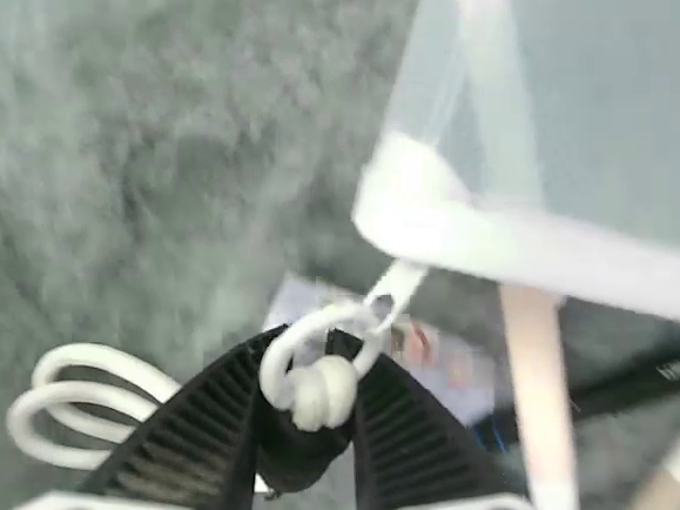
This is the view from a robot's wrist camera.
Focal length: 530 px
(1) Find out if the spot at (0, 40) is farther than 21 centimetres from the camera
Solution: nope
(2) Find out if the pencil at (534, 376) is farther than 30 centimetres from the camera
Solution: nope
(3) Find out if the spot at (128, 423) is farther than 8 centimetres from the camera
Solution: yep
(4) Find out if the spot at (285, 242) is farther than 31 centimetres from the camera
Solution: nope
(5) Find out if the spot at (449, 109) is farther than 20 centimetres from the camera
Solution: nope
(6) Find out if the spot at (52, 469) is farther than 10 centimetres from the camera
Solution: yep
